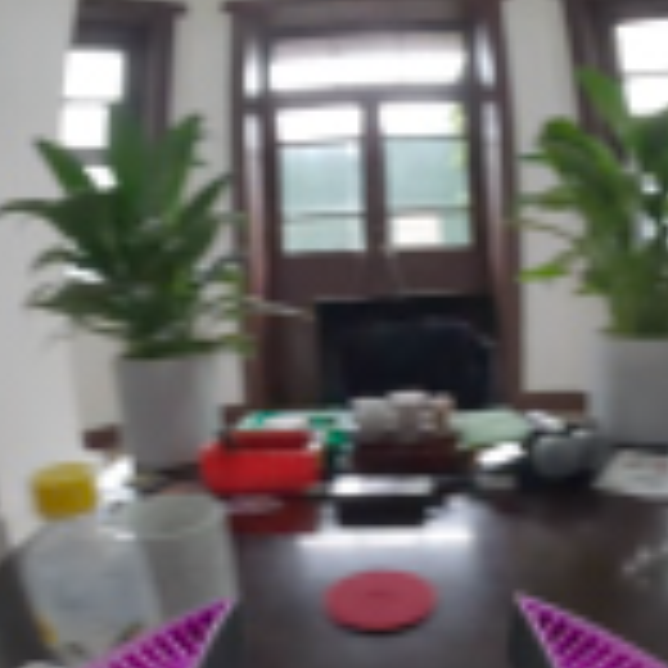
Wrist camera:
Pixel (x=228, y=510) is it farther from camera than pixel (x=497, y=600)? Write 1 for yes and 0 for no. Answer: 1
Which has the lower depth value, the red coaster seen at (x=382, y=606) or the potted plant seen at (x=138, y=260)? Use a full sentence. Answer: Of the red coaster seen at (x=382, y=606) and the potted plant seen at (x=138, y=260), the lower depth value goes to the red coaster.
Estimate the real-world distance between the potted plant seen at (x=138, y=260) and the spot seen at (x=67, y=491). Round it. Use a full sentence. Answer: The distance separating the potted plant seen at (x=138, y=260) and the spot seen at (x=67, y=491) is roughly 44 centimetres.
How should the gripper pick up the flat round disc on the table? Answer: Pinch it gently by its edge.
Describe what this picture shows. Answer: A blurry view of a dark, shiny table with a flat round disc, a clear container and various other items on it, with leafy potted plants on either side and a dark wooden-framed window behind.
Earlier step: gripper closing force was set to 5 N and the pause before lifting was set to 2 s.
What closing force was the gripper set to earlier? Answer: The gripper's closing force was set to 5 N.
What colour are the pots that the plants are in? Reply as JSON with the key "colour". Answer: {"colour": "white"}
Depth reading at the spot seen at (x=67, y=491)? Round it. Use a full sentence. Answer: In camera coordinates, the spot seen at (x=67, y=491) has a depth of 24 centimetres.
